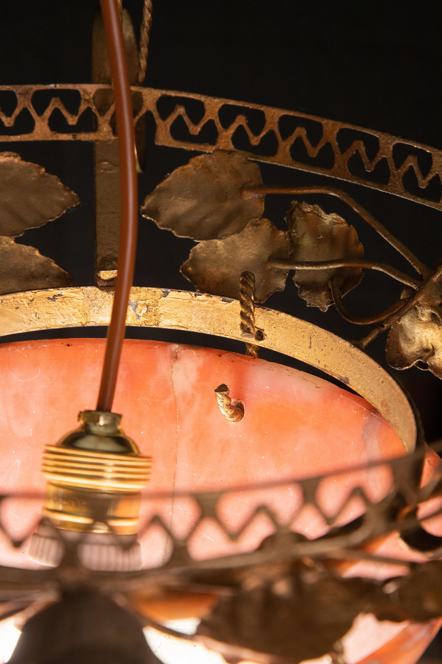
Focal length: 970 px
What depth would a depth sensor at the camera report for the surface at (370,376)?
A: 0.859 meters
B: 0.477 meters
B
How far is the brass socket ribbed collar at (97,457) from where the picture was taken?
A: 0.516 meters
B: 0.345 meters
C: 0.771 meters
B
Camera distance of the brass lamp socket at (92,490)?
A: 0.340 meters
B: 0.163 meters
A
